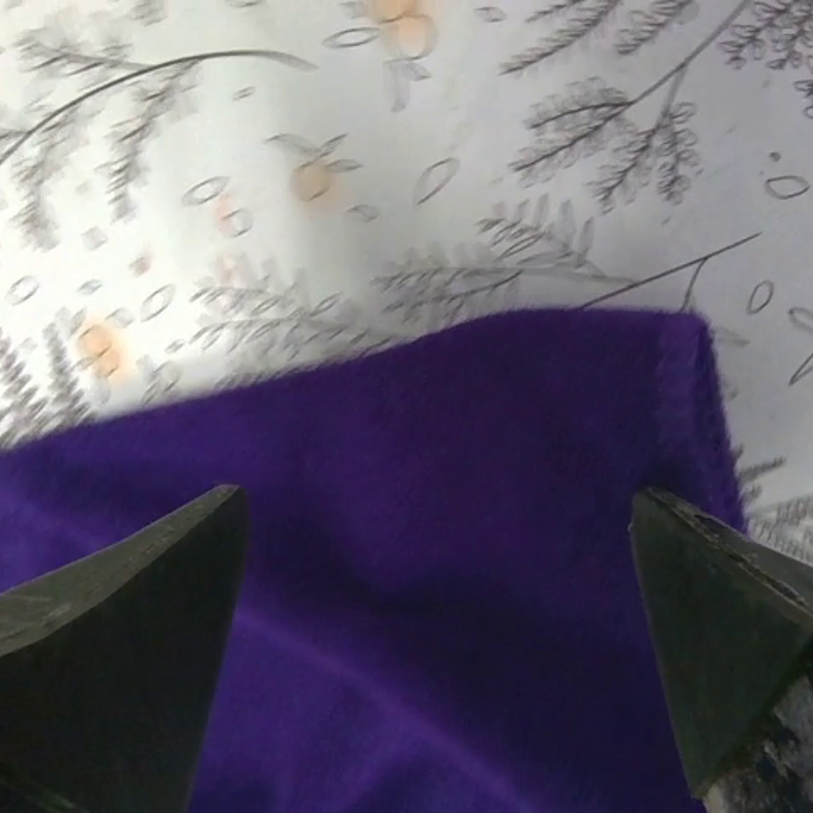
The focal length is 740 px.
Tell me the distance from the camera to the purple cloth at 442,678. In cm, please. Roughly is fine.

approx. 17 cm

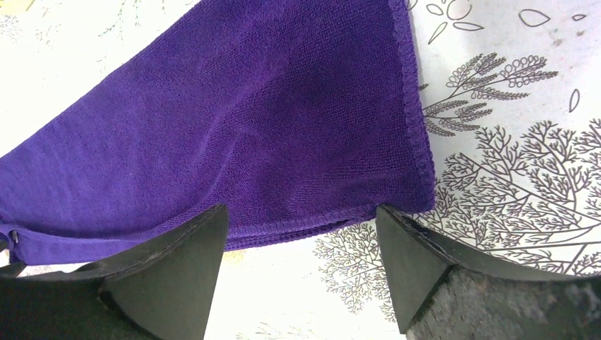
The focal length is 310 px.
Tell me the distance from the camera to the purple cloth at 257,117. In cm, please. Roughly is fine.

approx. 17 cm

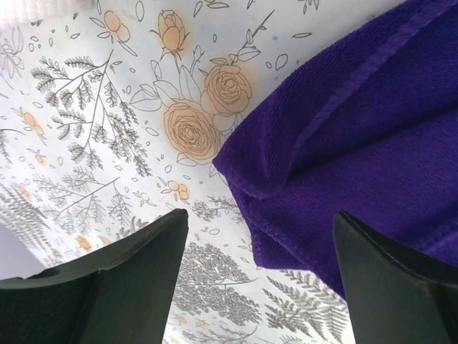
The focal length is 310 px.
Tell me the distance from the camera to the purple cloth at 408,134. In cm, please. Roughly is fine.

approx. 13 cm

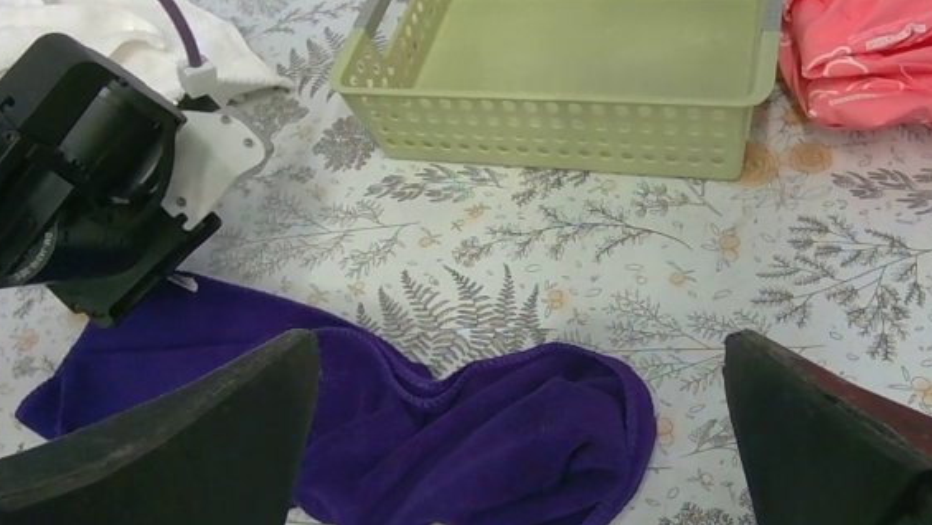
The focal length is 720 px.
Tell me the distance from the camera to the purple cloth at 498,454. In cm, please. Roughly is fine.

approx. 36 cm

